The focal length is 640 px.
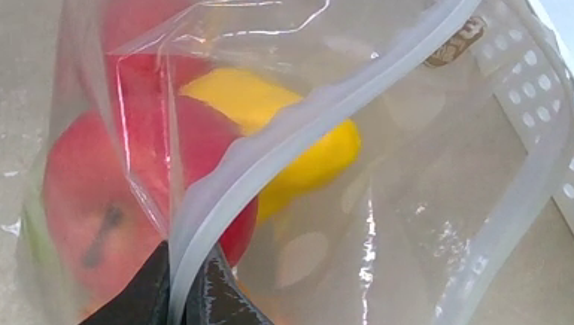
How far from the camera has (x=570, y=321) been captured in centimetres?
38.2

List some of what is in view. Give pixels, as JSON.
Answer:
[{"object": "zipper", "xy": [300, 127]}]

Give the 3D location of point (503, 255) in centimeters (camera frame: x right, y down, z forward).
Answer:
(12.2, 5.3, 38.0)

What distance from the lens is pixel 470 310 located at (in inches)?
14.61

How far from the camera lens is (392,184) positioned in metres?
0.375

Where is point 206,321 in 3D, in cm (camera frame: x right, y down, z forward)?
(-1.2, 2.3, 9.3)

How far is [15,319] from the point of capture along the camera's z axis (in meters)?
0.324

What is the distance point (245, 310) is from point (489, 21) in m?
0.298

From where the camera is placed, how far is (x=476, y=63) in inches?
15.29

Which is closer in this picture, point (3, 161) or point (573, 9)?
point (3, 161)

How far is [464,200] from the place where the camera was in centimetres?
38.1

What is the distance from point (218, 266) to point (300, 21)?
0.271 metres

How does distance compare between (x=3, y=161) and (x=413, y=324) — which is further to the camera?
(x=413, y=324)

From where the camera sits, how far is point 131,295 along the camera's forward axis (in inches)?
4.00

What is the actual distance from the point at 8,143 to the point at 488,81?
0.277m

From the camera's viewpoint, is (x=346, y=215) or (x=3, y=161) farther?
(x=346, y=215)

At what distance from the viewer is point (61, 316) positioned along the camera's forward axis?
328 mm

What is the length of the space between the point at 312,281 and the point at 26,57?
0.202m
